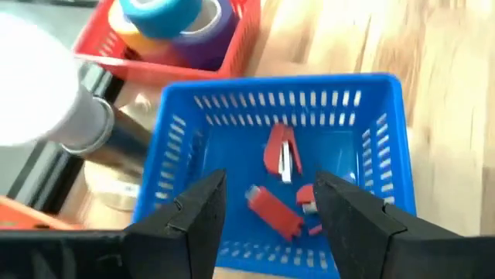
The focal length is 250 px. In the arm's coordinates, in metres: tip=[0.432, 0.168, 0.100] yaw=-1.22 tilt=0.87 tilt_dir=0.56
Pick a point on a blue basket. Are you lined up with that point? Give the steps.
Blue basket: at (343, 109)
Spot straight below the gripper: (288, 215)
Offset right in the image ≈ 0.044 m
Offset up in the image ≈ 0.066 m
Image right, in the arm's axes = (cos(yaw), sin(yaw)) = (cos(-1.22), sin(-1.22)) = (0.344, -0.939)
Image up, in the arm's axes = (-sin(yaw), cos(yaw)) = (0.939, 0.344)
Move = offset right * image right + offset up * image up = 0.044 * (0.344, -0.939) + 0.066 * (0.939, 0.344) = (0.077, -0.019) m
Target = tip + move = (0.432, 0.168) + (0.077, -0.019) = (0.509, 0.149) m
Distance to move = sqrt(0.077^2 + (-0.019)^2) = 0.079 m
Lined up (within 0.02 m)? 0.079 >= 0.02, so no
